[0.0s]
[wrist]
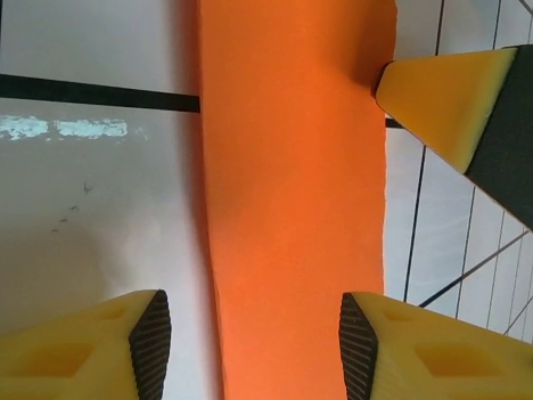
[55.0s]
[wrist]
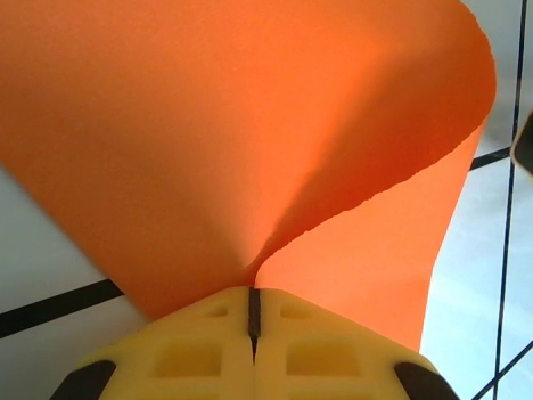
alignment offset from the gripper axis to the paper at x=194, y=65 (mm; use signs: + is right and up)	[-11, 49]
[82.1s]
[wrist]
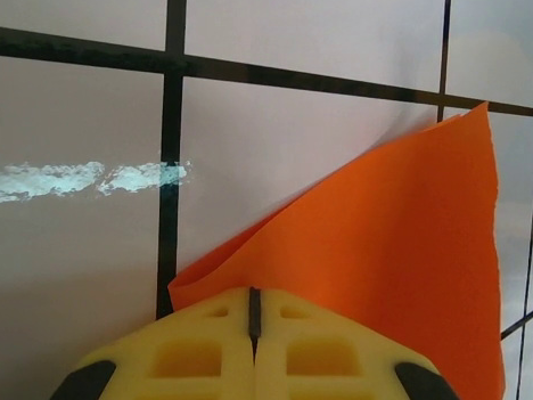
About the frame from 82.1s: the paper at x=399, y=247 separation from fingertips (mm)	52
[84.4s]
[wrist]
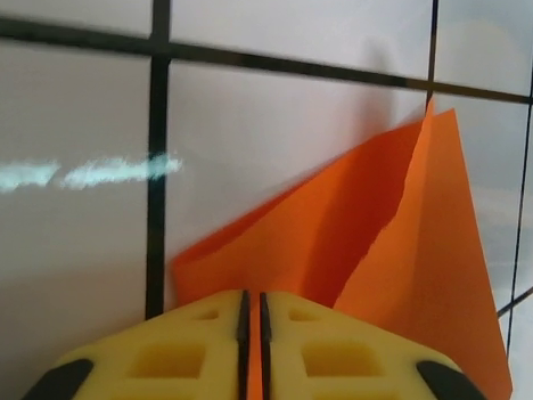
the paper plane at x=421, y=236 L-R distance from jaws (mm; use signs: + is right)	55
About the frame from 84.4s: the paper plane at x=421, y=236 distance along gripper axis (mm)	51
